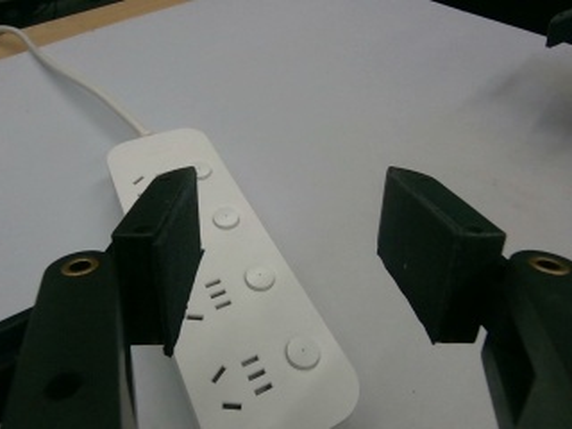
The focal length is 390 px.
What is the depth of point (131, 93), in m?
0.357
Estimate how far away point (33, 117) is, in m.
0.322
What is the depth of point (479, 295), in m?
0.080
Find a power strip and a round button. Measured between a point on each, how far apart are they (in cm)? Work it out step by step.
Power strip: at (269, 374), depth ≈ 16.4 cm
Round button: at (302, 349), depth ≈ 17.0 cm
Difference across the image ≈ 1.7 cm
Depth difference = 17.0 - 16.4 = 0.6 cm
Distance = √(difference across the image² + depth difference²) = √(1.7² + 0.6²) = 1.8 cm
